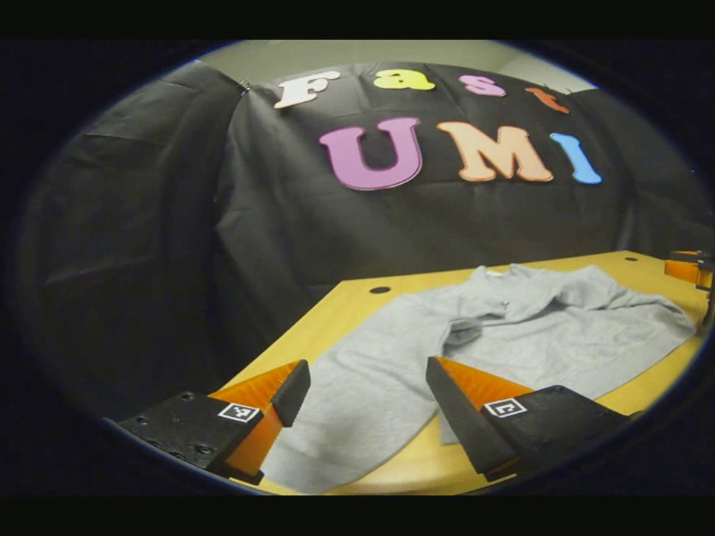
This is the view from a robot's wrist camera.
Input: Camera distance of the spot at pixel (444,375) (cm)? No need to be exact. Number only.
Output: 11
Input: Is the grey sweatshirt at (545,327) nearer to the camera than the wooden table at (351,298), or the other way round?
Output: grey sweatshirt
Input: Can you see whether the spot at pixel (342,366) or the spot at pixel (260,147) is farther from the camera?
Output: spot at pixel (260,147)
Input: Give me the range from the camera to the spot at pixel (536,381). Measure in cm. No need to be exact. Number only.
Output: 14
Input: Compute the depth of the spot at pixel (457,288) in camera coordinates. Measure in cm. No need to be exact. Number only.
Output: 46
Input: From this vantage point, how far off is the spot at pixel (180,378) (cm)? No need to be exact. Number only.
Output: 44
